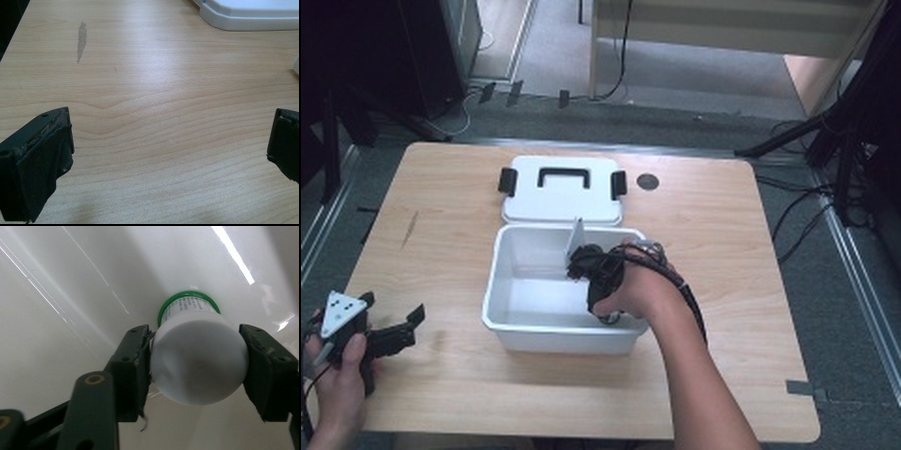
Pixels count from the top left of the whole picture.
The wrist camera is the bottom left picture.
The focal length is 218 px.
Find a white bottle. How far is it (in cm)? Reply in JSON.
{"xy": [195, 355], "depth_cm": 8.3}
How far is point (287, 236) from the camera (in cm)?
12.1
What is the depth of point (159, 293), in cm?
13.2
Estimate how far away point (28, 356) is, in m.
0.144
